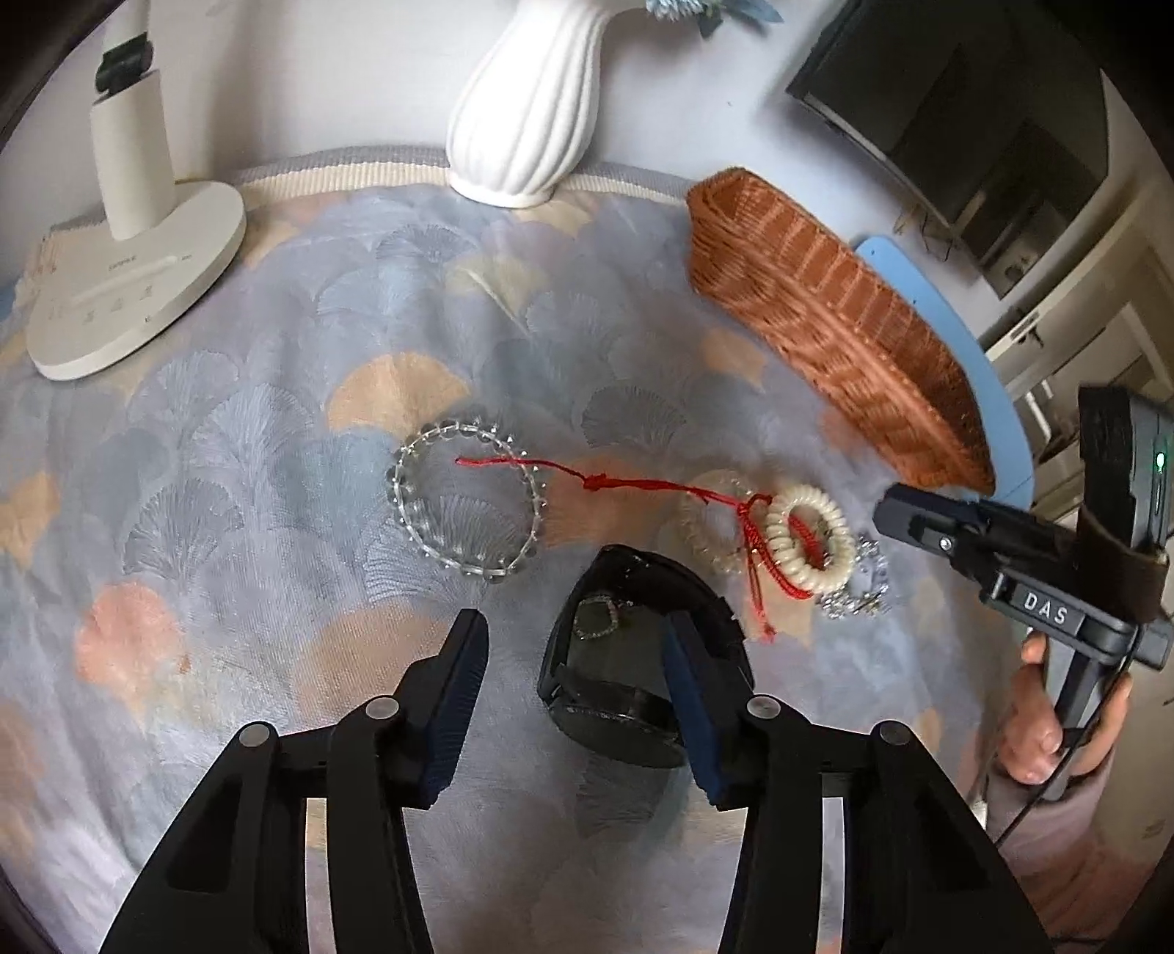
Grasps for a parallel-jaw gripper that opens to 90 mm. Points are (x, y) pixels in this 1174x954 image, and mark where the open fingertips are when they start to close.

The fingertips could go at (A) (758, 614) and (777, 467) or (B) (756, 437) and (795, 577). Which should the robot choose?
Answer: A

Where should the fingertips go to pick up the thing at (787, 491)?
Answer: [[764, 474], [803, 623]]

